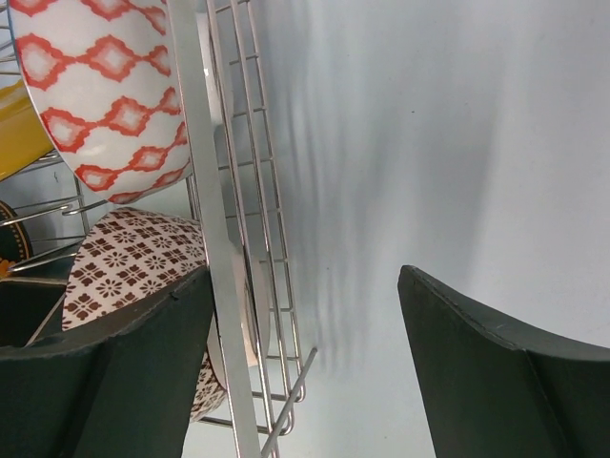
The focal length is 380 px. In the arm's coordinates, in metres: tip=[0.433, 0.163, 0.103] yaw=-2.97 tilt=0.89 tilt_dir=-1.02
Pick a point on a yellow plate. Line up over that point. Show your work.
Yellow plate: pixel (24, 140)
Where the gripper would land: (356, 251)
Gap right in the picture ≈ -0.100 m
Gap up in the picture ≈ 0.054 m
Picture right, in the arm's axes = (cos(yaw), sin(yaw)) = (cos(-2.97), sin(-2.97)) = (-0.985, -0.171)
Picture up, in the arm's axes = (-sin(yaw), cos(yaw)) = (0.171, -0.985)
Move = gap right × picture right + gap up × picture up = -0.100 × (-0.985, -0.171) + 0.054 × (0.171, -0.985) = (0.108, -0.036) m
Target = tip + move = (0.433, 0.163) + (0.108, -0.036) = (0.541, 0.127) m
Length of the move = √(0.108² + (-0.036)²) = 0.114 m
Already lined up (within 0.02 m)? 0.114 ≥ 0.02, so no
